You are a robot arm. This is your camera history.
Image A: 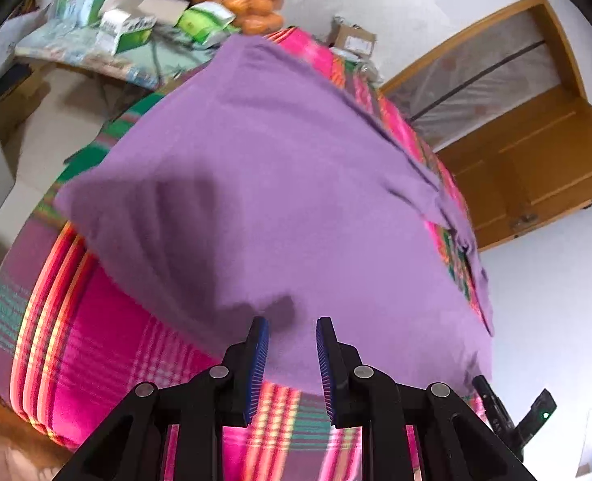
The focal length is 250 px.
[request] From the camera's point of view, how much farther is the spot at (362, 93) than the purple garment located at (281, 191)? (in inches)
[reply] Roughly 10.6 in
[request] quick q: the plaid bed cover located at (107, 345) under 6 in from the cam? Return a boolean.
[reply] True
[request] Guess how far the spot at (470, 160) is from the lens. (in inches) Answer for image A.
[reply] Roughly 56.4 in
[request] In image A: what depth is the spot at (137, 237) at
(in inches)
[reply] Roughly 4.4 in
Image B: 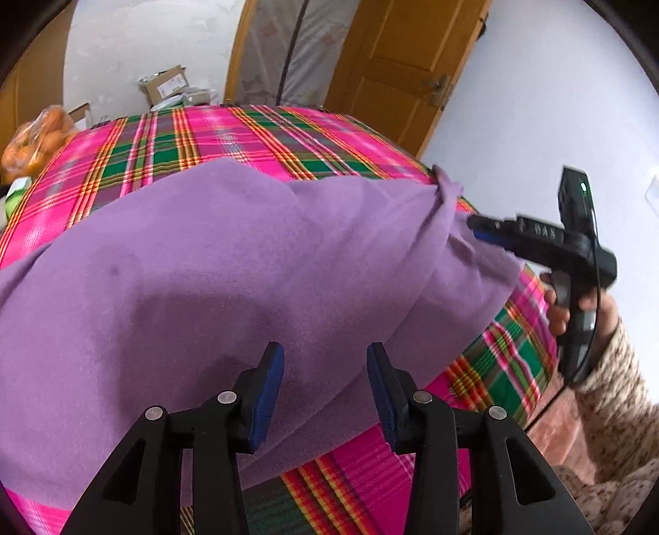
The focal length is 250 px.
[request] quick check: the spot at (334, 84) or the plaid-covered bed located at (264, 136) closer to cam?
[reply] The plaid-covered bed located at (264, 136)
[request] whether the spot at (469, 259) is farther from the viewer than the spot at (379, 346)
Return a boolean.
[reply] True
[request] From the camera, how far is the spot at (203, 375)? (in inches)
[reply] Roughly 4.5 in
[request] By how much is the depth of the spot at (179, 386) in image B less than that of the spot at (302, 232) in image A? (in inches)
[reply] 2.8 in
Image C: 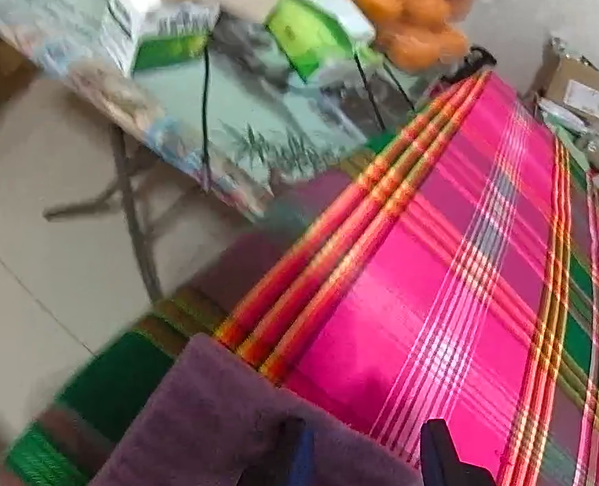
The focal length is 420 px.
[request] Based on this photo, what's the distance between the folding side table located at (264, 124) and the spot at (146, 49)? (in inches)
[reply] Roughly 5.6 in
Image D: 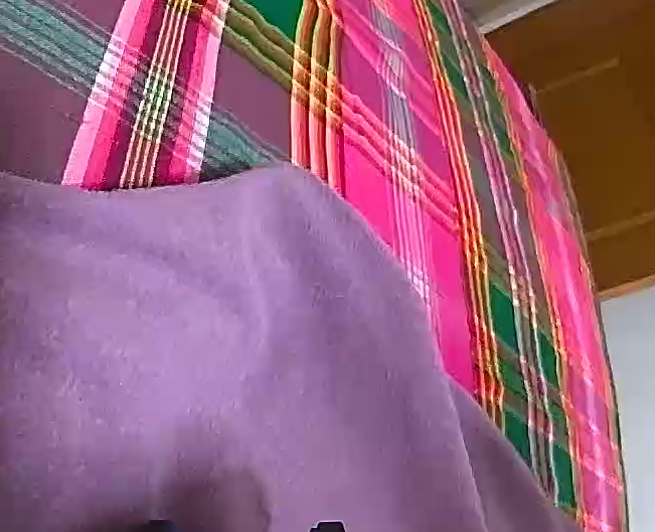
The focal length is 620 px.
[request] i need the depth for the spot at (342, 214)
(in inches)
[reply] Roughly 6.6 in
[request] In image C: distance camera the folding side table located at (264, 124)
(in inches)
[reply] Roughly 16.0 in
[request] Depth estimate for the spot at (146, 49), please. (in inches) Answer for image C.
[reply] Roughly 13.8 in
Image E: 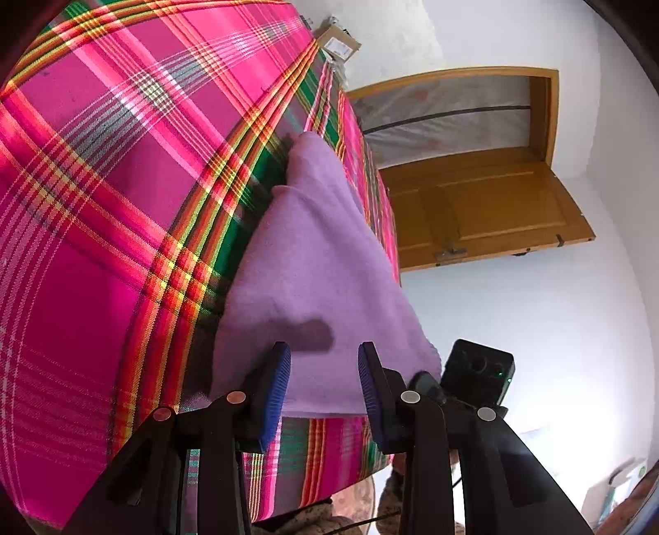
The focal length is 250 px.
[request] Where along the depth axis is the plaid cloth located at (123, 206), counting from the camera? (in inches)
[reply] Roughly 3.0 in
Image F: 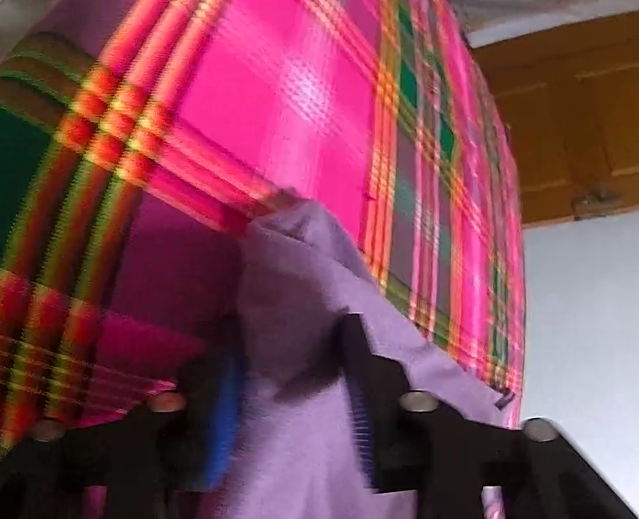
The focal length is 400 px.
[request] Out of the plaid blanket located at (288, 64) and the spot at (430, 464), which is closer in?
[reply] The spot at (430, 464)
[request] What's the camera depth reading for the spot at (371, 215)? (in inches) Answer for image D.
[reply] Roughly 9.7 in
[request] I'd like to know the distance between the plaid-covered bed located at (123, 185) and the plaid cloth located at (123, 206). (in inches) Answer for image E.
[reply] Roughly 0.4 in
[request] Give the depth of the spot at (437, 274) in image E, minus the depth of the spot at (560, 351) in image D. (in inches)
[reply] 44.2 in
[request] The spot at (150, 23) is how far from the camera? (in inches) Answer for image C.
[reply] Roughly 12.9 in
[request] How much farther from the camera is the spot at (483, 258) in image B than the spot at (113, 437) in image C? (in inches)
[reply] 6.2 in
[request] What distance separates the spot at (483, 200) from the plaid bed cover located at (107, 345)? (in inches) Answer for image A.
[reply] Roughly 67.3 in
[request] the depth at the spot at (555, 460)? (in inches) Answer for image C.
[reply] Roughly 7.1 in
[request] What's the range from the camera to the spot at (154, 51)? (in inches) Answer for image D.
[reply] Roughly 7.0 in
